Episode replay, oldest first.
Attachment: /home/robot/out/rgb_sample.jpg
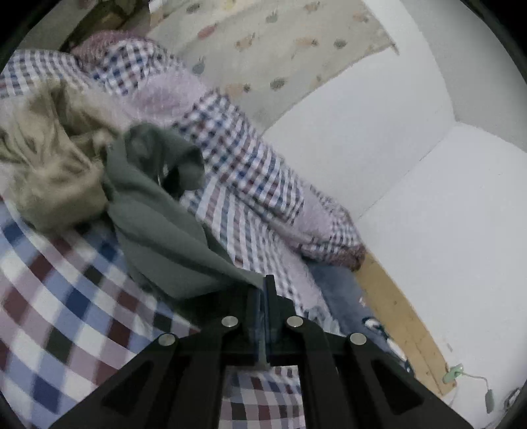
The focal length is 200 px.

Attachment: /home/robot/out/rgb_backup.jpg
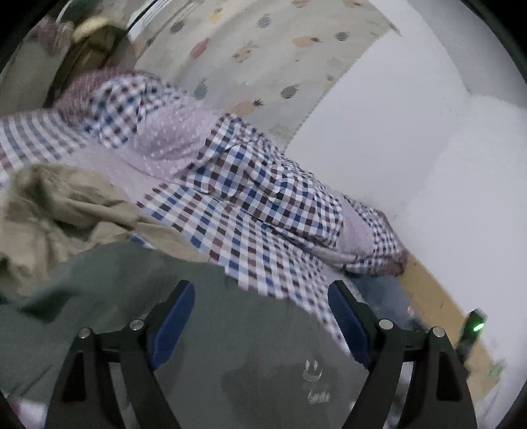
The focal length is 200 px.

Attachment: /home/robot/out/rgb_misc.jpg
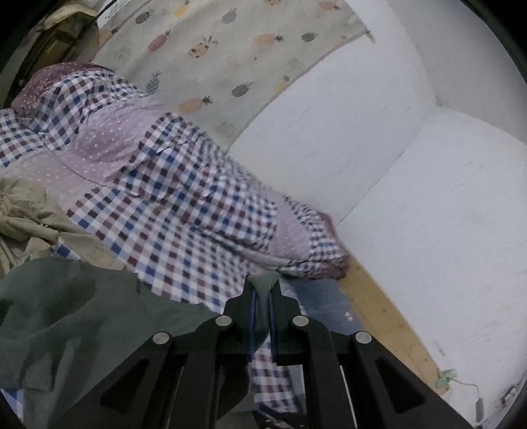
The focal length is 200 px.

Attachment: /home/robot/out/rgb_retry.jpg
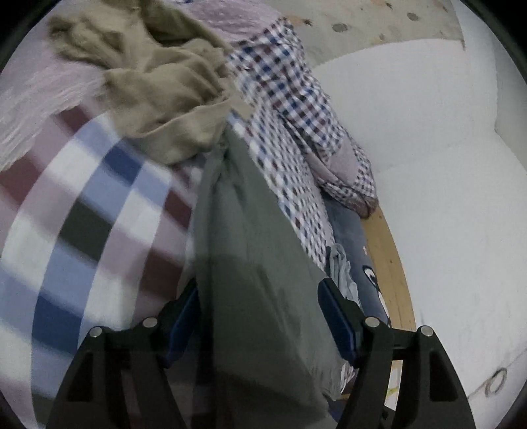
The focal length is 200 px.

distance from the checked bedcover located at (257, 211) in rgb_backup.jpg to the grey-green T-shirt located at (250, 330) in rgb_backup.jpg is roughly 462 millimetres
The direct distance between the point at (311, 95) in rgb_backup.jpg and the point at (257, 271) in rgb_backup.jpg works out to 1042 millimetres.
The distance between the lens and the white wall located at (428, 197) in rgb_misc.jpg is 1105 millimetres.
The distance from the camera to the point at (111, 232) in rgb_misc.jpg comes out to 389 millimetres.
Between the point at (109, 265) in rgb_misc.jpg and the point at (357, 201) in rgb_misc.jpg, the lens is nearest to the point at (109, 265) in rgb_misc.jpg.
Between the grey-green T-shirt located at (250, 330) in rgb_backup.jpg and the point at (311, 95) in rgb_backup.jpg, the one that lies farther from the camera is the point at (311, 95) in rgb_backup.jpg.
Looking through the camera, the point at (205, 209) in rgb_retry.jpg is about 141 millimetres away.
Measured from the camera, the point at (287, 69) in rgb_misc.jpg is 914 millimetres away.
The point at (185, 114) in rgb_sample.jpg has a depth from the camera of 589 millimetres.
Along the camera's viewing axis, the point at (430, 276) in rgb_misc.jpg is 878 millimetres out.
